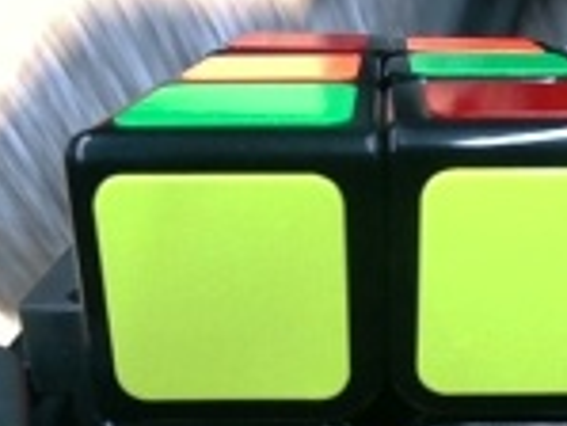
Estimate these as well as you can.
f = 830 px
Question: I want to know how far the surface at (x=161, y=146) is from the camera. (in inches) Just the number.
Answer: 2.5

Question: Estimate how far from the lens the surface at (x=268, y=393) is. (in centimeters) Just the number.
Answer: 6.8

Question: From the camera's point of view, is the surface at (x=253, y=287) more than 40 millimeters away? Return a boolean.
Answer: true

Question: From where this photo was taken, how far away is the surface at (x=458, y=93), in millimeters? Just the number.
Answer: 71

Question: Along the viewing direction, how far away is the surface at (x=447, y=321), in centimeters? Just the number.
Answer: 6.4

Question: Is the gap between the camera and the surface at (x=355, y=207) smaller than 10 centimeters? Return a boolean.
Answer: true

